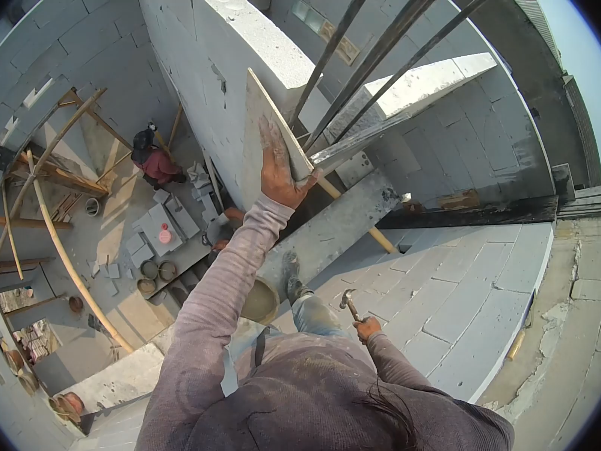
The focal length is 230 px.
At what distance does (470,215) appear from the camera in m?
1.296

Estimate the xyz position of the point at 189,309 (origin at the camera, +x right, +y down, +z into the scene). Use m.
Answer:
(-0.177, 0.136, 0.324)

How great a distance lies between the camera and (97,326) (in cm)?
255.2

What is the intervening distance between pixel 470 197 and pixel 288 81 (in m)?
1.640

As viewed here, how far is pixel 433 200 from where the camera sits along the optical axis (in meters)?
1.736

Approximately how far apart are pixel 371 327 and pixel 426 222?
1.372 meters

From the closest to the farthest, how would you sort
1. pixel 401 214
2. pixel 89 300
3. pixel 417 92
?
pixel 417 92, pixel 89 300, pixel 401 214

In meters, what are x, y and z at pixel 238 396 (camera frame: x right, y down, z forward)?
(-0.081, 0.230, 0.240)

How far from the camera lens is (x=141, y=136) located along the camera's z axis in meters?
1.629

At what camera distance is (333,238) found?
1.476 m

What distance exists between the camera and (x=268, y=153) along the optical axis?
0.373 meters

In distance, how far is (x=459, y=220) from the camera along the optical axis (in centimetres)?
135.2

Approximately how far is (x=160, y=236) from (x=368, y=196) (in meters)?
2.132

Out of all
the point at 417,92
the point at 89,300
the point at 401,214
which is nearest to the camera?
the point at 417,92

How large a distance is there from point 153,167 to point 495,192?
2869mm

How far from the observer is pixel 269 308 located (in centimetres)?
127.0

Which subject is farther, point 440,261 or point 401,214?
point 401,214

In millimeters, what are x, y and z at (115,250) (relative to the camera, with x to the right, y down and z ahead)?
(-2764, 391, 2627)

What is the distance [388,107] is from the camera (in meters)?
0.355

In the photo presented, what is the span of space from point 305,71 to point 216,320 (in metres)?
0.426

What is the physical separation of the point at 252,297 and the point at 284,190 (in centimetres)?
109.9
